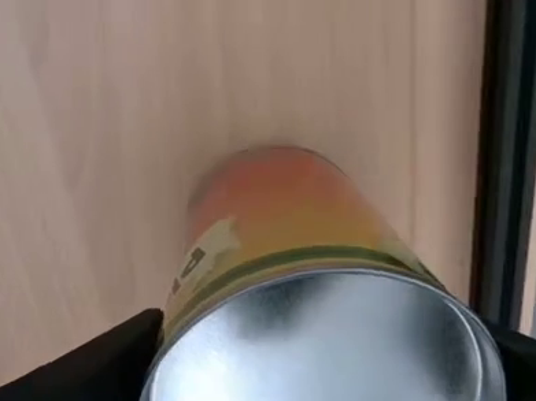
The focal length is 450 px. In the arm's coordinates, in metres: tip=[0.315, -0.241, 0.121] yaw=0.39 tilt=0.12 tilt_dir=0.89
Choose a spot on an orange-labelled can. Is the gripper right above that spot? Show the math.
Orange-labelled can: at (318, 335)
Spot straight below the gripper: (309, 324)
Offset right in the picture ~ -0.003 m
Offset up in the picture ~ 0.009 m (as if seen from straight overhead; perspective puts the point's pixel below the landing spot)
Picture right, in the arm's axes = (cos(yaw), sin(yaw)) = (cos(0.39), sin(0.39)) = (0.925, 0.380)
Picture up, in the arm's axes = (-sin(yaw), cos(yaw)) = (-0.380, 0.925)
Move = offset right * picture right + offset up * picture up = -0.003 * (0.925, 0.380) + 0.009 * (-0.380, 0.925) = (-0.006, 0.007) m
New position = tip + move = (0.315, -0.241) + (-0.006, 0.007) = (0.309, -0.234) m
Length of the move = sqrt((-0.006)**2 + 0.007**2) = 0.009 m
Lined up (within 0.02 m)? 0.009 < 0.02, so yes
